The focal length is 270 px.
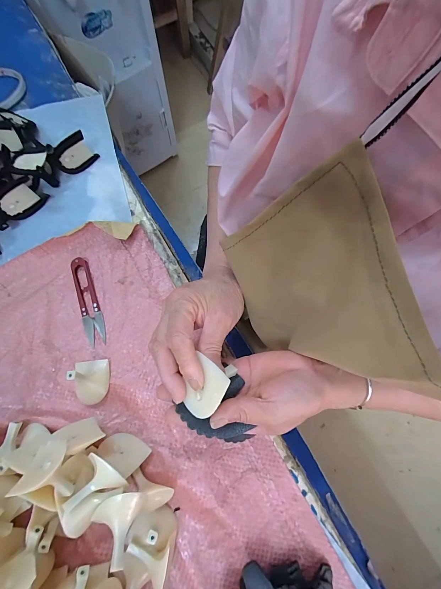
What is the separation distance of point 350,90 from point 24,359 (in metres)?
0.41

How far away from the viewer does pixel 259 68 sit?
0.670 feet

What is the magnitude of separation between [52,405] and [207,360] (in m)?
0.22

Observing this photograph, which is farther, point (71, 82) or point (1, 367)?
point (71, 82)

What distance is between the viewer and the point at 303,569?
28.6 cm

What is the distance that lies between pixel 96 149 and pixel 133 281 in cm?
21.3

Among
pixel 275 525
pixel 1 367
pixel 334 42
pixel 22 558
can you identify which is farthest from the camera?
pixel 1 367

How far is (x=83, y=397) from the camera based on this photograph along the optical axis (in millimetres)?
318

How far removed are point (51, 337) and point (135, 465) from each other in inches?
7.19

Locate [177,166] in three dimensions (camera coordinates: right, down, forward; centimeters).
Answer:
(-18.0, -53.5, 114.0)

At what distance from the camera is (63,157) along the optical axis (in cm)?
37.3

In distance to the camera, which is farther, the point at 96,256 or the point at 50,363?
the point at 96,256

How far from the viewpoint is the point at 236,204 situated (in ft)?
0.87

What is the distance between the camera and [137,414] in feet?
1.06

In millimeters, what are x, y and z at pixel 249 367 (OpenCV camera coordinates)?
(29, 73, 274)

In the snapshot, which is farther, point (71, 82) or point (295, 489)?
point (71, 82)

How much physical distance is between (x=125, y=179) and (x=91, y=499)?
1.274 ft

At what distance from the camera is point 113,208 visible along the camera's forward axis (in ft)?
1.26

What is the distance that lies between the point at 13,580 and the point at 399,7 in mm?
456

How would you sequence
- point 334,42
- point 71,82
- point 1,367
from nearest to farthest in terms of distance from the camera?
point 334,42, point 1,367, point 71,82

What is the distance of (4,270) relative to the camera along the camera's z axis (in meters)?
0.36

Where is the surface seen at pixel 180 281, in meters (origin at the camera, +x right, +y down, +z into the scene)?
(-0.053, -0.017, 0.365)

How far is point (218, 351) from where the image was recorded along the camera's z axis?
0.800 ft
